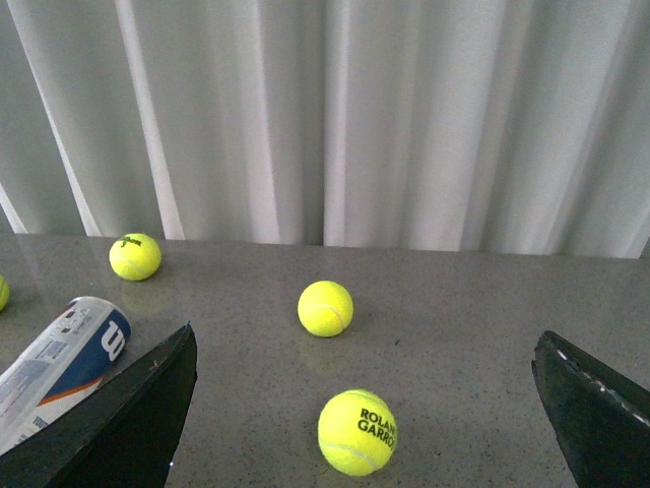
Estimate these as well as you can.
1. Please give the three-axis offset from the jaws to the can. Reply in plain English.
25.4 centimeters to the left, 21.3 centimeters down and 19.9 centimeters forward, relative to the hand.
